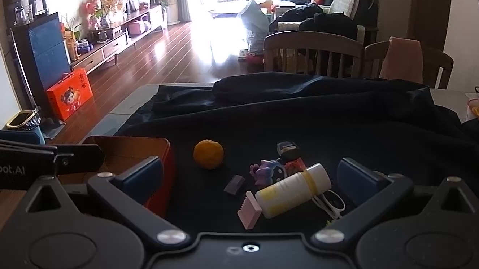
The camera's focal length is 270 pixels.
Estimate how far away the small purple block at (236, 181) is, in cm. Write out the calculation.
Actual size ≈ 3.7 cm
Edges: (228, 193), (241, 175)
Apparent size = sqrt((241 - 228)^2 + (193 - 175)^2) = 22 px
Depth = focal length * actual size / apparent size = 270 * 3.7 / 22 = 45.4 cm
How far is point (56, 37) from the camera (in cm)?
191.2
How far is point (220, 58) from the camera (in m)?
3.224
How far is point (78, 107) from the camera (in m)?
2.145
